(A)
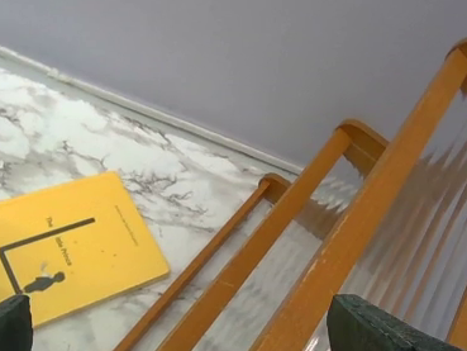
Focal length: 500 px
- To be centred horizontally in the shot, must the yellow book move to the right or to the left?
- Right.
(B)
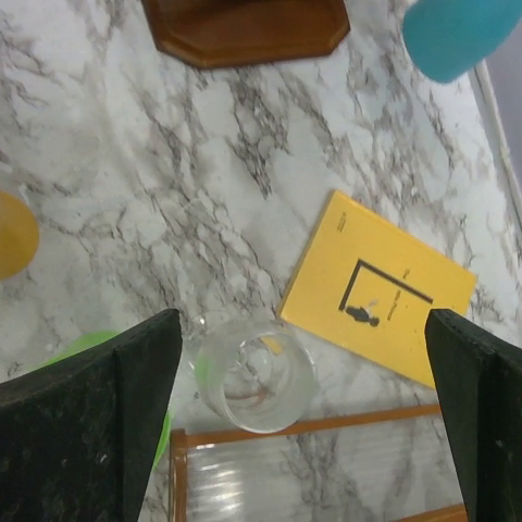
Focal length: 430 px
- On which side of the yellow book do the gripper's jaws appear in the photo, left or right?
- Left.
